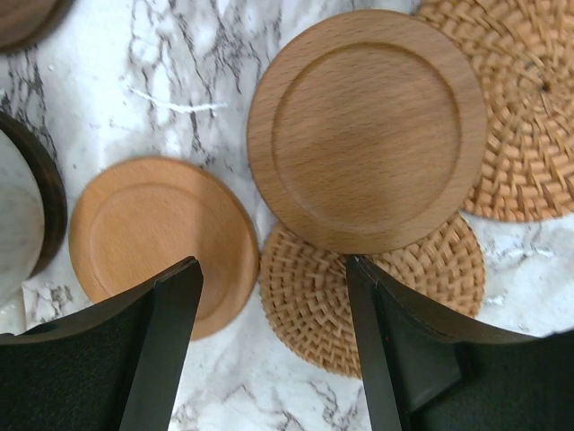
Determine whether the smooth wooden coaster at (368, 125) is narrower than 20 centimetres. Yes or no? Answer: yes
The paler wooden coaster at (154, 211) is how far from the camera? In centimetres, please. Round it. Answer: Roughly 16 centimetres from the viewpoint.
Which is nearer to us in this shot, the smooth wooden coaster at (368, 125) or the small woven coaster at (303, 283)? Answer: The closer one is the smooth wooden coaster.
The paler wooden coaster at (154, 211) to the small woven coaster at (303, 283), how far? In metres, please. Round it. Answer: My estimate is 0.07 metres.
